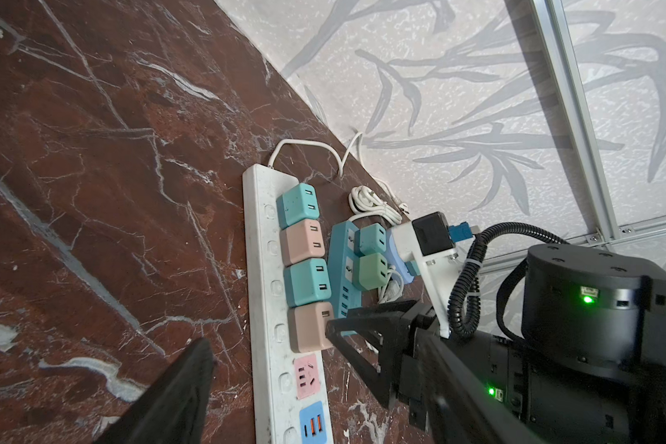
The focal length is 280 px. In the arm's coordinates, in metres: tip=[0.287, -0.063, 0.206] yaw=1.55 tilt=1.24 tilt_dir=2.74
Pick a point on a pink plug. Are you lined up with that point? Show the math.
Pink plug: pixel (308, 328)
Going straight down, the gripper lands at: (113, 383)
Offset right in the image ≈ 0.138 m
Offset up in the image ≈ 0.044 m
Image right, in the arm's axes = (cos(yaw), sin(yaw)) = (cos(1.55), sin(1.55)) = (0.021, 1.000)
Image up, in the arm's axes = (-sin(yaw), cos(yaw)) = (-1.000, 0.021)
Move = offset right · image right + offset up · image up = 0.138 · (0.021, 1.000) + 0.044 · (-1.000, 0.021) = (-0.041, 0.139) m
Target = tip + move = (0.287, -0.063) + (-0.041, 0.139) = (0.246, 0.076) m
Distance to move = √((-0.041)² + 0.139²) = 0.145 m
Lined up (within 0.02 m)? 0.145 ≥ 0.02, so no
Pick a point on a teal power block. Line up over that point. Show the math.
Teal power block: pixel (344, 265)
Going straight down, the gripper lands at: (113, 383)
Offset right in the image ≈ 0.245 m
Offset up in the image ≈ 0.144 m
Image right, in the arm's axes = (cos(yaw), sin(yaw)) = (cos(1.55), sin(1.55)) = (0.021, 1.000)
Image up, in the arm's axes = (-sin(yaw), cos(yaw)) = (-1.000, 0.021)
Move = offset right · image right + offset up · image up = 0.245 · (0.021, 1.000) + 0.144 · (-1.000, 0.021) = (-0.139, 0.248) m
Target = tip + move = (0.287, -0.063) + (-0.139, 0.248) = (0.148, 0.185) m
Distance to move = √((-0.139)² + 0.248²) = 0.284 m
Lined up already (within 0.02 m)? 0.284 ≥ 0.02, so no
